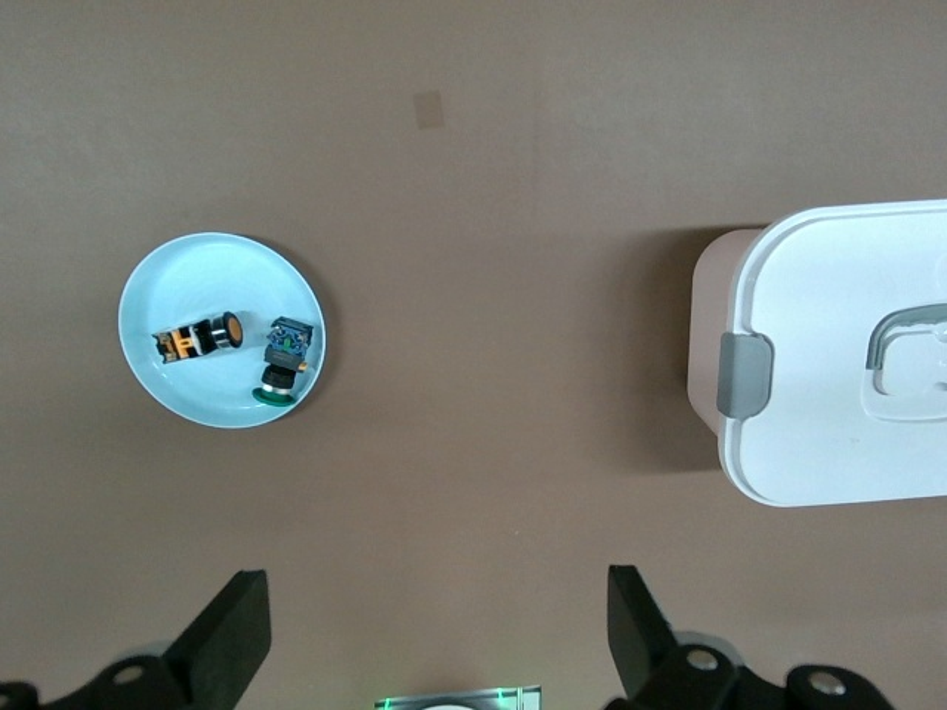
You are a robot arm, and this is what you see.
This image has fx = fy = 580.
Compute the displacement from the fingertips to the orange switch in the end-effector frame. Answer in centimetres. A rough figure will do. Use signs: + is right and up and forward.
(-24, +5, +35)
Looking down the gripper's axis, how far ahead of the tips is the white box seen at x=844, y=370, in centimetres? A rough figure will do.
26
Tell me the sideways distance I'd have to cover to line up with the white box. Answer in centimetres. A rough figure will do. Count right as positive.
+28
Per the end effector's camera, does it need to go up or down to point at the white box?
up
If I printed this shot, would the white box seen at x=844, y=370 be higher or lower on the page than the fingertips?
higher
